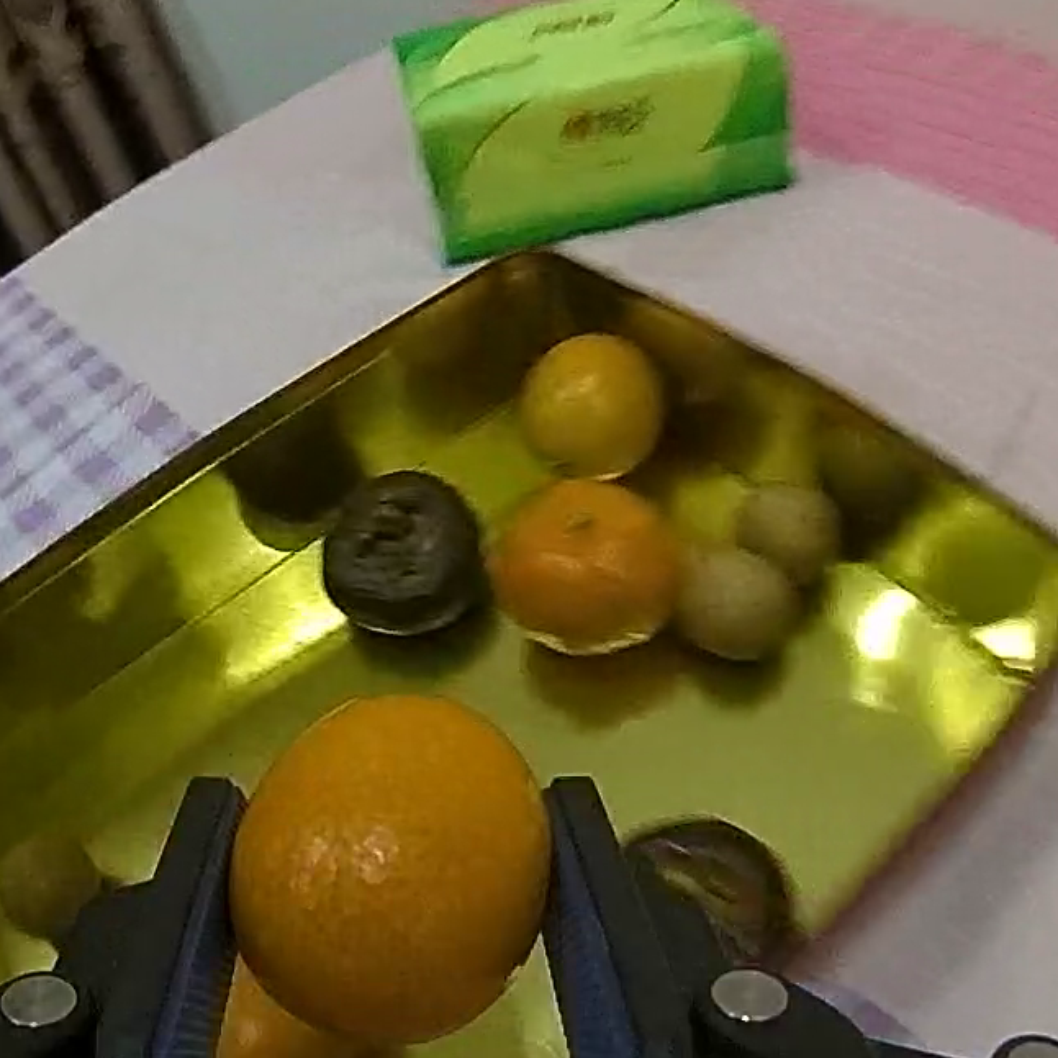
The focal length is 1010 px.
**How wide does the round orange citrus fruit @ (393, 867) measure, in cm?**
3.3 cm

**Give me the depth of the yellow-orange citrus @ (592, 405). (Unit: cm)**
24.2 cm

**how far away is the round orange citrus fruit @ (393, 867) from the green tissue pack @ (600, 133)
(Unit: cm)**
28.7 cm

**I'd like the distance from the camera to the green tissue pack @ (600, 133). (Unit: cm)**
31.4 cm

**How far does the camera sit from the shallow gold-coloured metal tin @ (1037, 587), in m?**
0.164 m

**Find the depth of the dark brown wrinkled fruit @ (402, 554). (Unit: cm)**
23.7 cm

